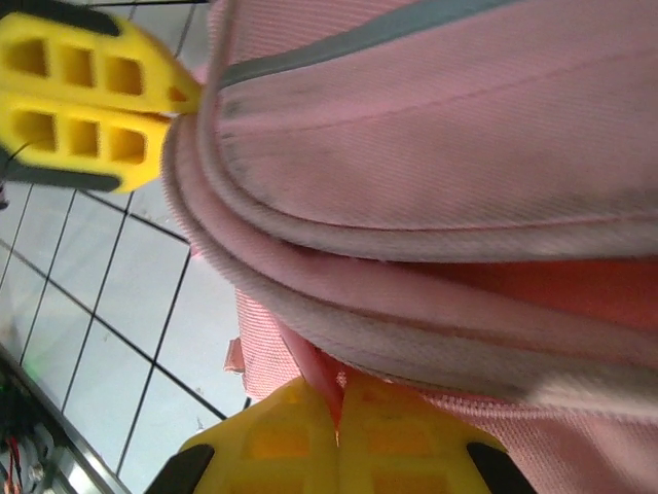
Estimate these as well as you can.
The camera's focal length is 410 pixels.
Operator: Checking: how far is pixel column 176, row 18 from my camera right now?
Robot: 37.2 cm
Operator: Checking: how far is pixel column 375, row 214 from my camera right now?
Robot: 8.4 cm
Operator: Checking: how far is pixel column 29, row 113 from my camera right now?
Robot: 11.5 cm
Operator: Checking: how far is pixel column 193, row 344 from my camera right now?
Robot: 30.1 cm
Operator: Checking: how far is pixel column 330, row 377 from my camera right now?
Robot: 8.8 cm
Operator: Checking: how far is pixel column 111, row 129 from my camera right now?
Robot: 12.3 cm
